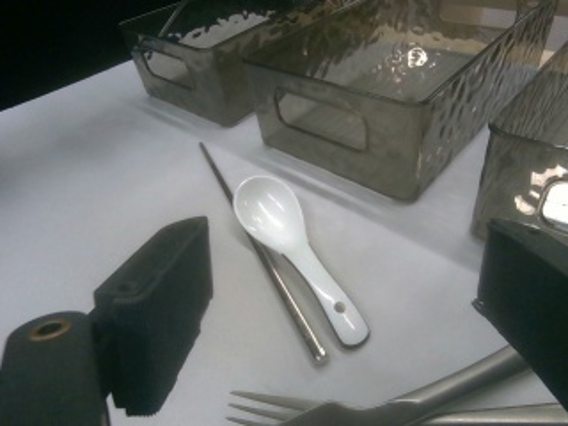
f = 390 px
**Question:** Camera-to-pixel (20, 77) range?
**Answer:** 55.3cm

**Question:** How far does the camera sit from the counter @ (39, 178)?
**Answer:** 35.9cm

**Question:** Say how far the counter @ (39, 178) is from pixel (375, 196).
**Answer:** 29.6cm

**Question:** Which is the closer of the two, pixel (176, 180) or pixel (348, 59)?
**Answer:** pixel (176, 180)

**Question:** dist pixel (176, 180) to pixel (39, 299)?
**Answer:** 12.7cm

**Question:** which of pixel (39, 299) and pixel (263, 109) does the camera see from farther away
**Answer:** pixel (263, 109)

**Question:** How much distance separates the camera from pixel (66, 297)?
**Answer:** 25.1cm

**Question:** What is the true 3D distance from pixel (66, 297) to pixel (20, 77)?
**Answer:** 44.6cm

